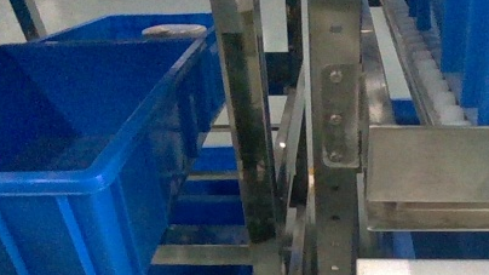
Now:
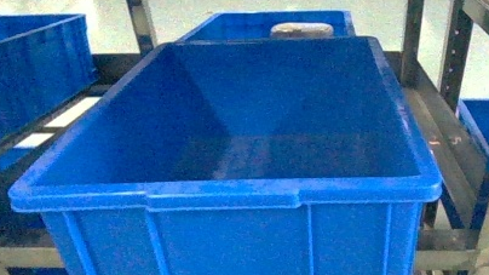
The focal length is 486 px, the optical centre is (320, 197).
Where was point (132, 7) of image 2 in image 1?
[16, 9]
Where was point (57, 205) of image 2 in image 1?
out of view
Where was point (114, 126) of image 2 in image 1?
out of view
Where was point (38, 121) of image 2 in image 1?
out of view
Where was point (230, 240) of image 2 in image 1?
out of view
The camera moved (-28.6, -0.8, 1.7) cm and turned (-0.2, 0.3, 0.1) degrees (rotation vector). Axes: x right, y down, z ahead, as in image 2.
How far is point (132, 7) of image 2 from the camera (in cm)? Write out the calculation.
Same point in image 1: (16, 9)
Lens distortion: small
Without the rotation = (16, 9) rotated by (0.2, -0.3, -0.1) degrees = (12, 7)
Parallax in x = 12 - 132 = -120 px
Pixels from centre = 12 - 320 = -308 px
Depth = (focal length * move right - pixels from centre * move ahead) / parallax = (486 * (-28.6) - (-308) * 1.7) / (-120) = (-13899.6 - (-523.6)) / (-120) = -13376 / (-120) = 111.5 cm
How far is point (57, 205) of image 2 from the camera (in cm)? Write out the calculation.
Same point in image 1: out of view, so can't triangulate
Estimated depth ≈ 37.7 cm
